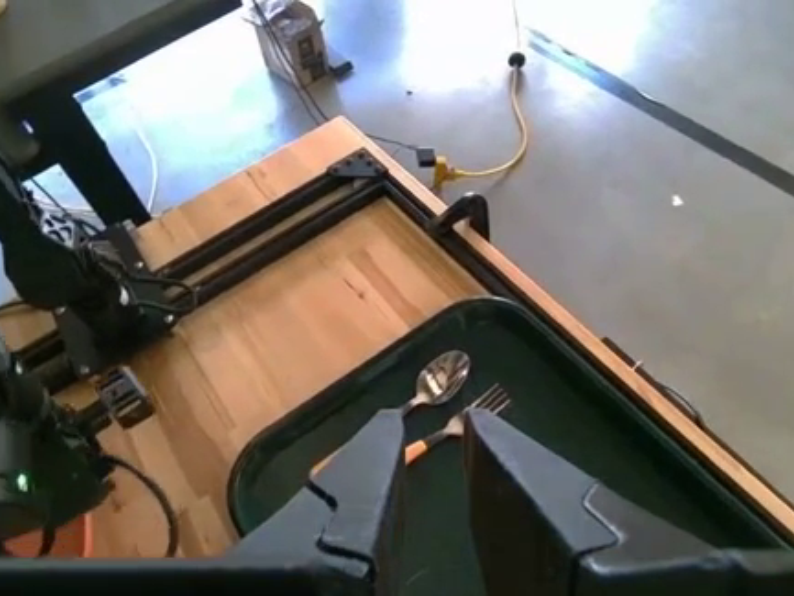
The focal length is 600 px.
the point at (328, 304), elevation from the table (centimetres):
0.0
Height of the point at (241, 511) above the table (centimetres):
2.0
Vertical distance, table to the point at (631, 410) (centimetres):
1.9
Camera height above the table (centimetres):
54.1
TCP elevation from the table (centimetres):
44.0
